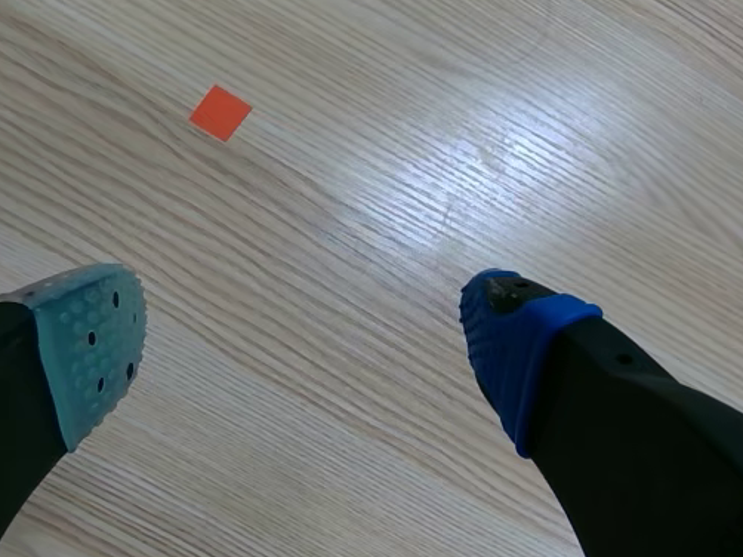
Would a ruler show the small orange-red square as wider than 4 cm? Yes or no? No
